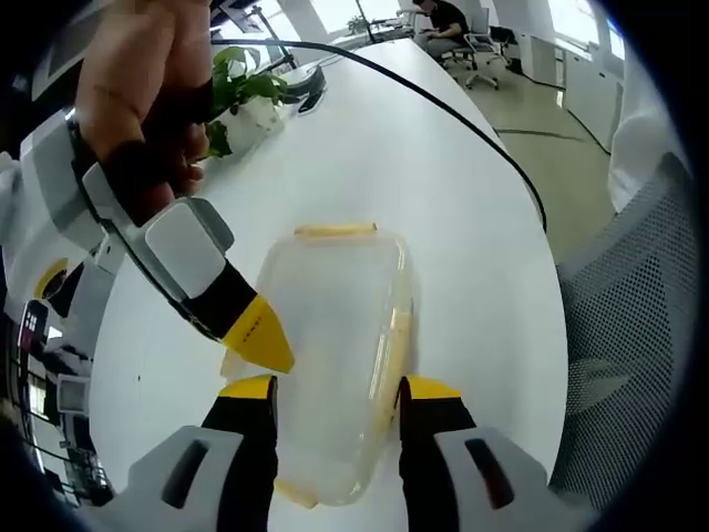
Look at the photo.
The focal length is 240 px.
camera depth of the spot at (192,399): 22.5 centimetres
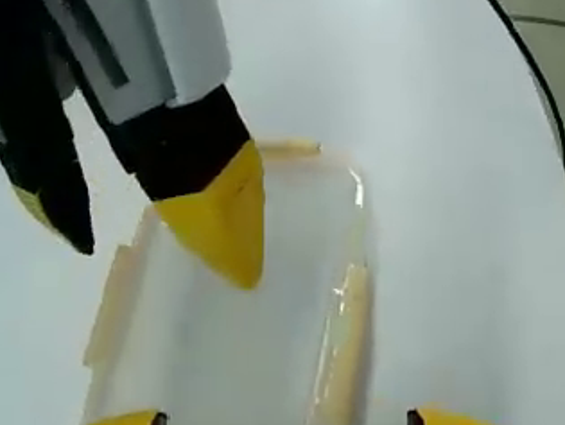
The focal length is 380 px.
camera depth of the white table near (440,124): 25.2 centimetres
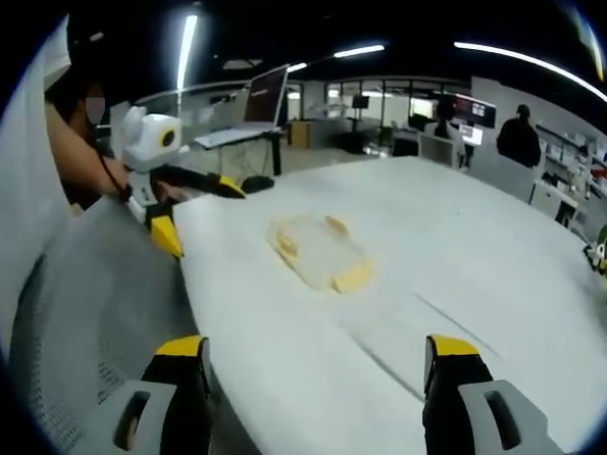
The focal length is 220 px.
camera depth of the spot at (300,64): 464.9 centimetres
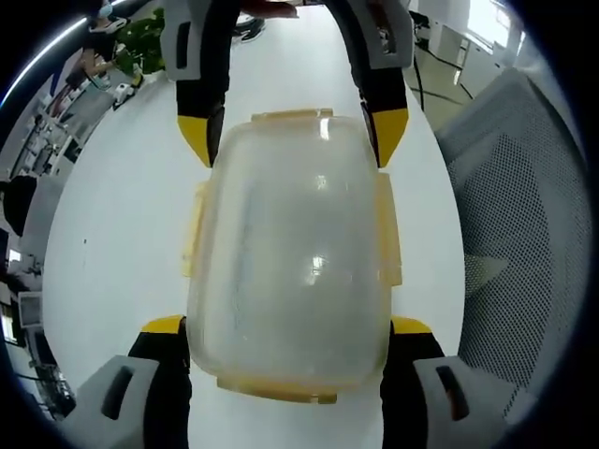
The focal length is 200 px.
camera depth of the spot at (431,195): 16.8 centimetres
